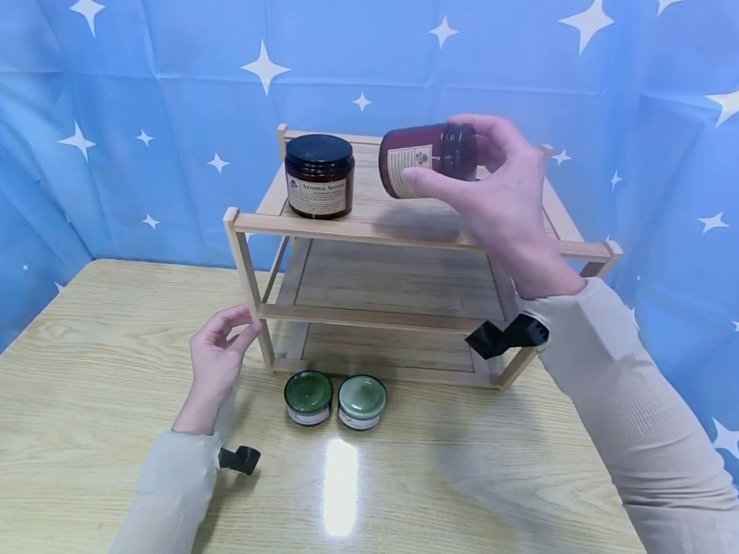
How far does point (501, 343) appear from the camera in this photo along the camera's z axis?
0.913 feet

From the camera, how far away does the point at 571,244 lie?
1.081ft

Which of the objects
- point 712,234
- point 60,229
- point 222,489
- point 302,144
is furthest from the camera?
point 60,229

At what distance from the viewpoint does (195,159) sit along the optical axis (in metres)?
0.545

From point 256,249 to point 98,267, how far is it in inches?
11.74

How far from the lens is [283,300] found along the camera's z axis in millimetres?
437

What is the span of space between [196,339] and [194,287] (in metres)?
0.276

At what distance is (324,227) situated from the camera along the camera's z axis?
320mm

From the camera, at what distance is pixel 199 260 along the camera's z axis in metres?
0.674

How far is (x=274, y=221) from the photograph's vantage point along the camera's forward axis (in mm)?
323

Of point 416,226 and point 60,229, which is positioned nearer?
point 416,226

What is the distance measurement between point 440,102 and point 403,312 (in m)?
0.310

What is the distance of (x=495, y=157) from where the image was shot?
11.28 inches

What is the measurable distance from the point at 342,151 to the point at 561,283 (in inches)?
8.02

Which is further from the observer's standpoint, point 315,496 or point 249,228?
point 315,496

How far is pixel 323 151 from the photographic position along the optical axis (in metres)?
0.301

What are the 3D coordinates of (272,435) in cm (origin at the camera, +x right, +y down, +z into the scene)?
(-12.5, 22.6, 46.4)

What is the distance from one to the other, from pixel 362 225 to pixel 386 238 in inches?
1.20

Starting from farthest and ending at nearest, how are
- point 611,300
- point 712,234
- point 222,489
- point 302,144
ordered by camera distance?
point 712,234 → point 222,489 → point 302,144 → point 611,300

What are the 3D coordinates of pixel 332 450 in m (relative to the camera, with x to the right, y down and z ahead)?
(-0.047, 0.241, 0.454)

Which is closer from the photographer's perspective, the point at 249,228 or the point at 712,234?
the point at 249,228

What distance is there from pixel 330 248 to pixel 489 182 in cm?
29.5

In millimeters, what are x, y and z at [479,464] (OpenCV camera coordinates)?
(136, 260, 455)
